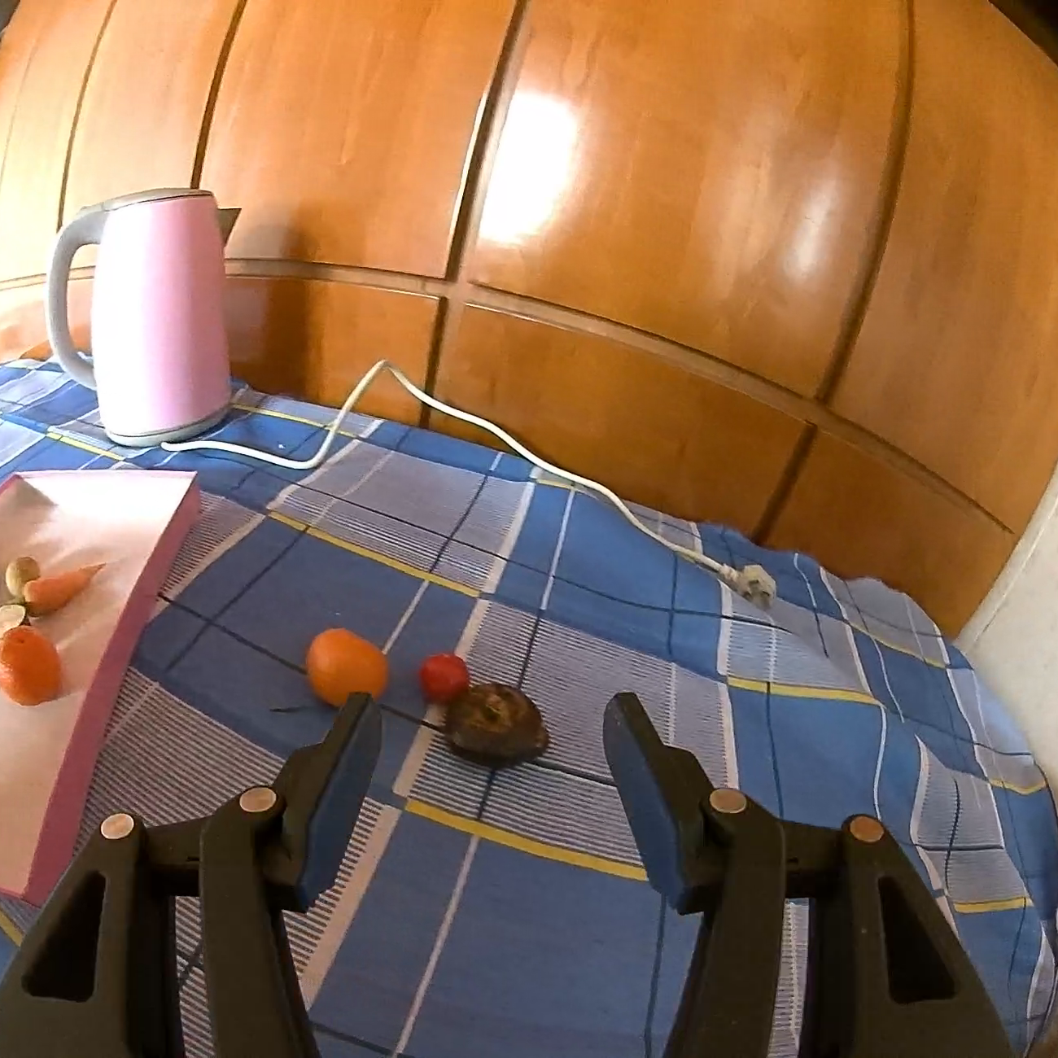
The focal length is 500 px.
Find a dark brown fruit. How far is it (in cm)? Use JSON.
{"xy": [495, 725], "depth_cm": 21.7}
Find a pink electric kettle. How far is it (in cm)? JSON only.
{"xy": [156, 365], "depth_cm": 34.3}
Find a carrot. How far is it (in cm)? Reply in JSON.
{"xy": [70, 585], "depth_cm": 21.7}
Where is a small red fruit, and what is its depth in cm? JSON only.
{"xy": [445, 677], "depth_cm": 24.0}
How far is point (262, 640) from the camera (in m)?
0.249
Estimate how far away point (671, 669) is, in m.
0.302
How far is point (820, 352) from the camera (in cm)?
36.9
